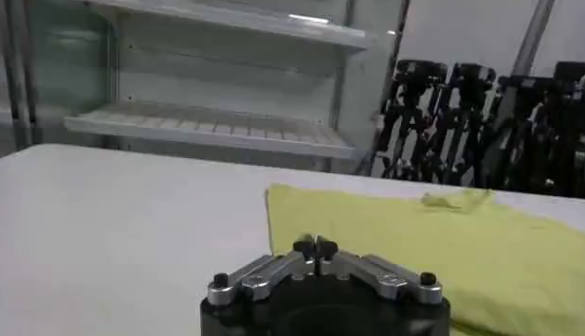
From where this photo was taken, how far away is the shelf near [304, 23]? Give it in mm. approximately 929 millimetres
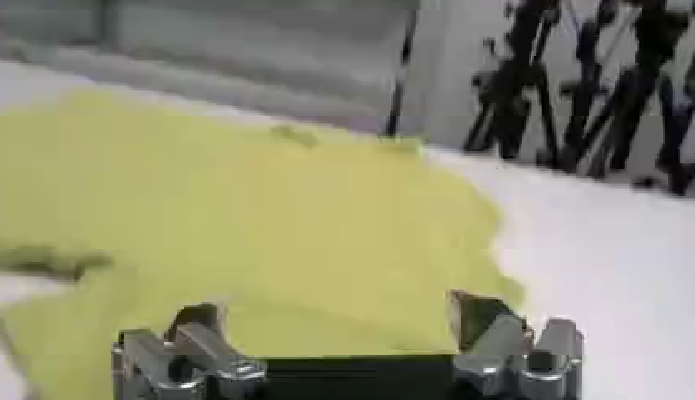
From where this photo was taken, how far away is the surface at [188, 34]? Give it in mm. approximately 1298 millimetres
